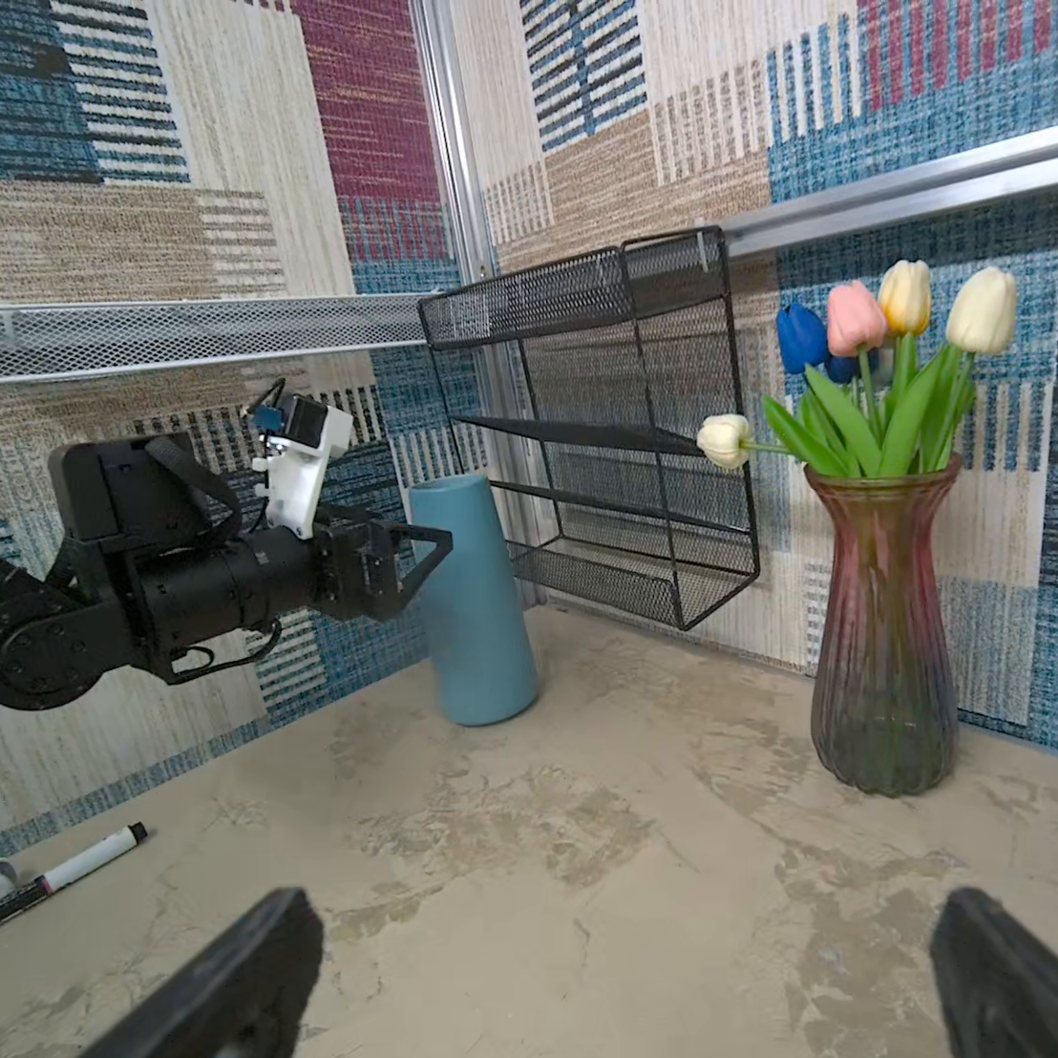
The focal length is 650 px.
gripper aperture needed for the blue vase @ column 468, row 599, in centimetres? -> 8.8 cm.
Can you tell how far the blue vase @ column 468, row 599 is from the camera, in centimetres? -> 58.3 cm.
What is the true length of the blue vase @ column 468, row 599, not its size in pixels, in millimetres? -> 217 mm.
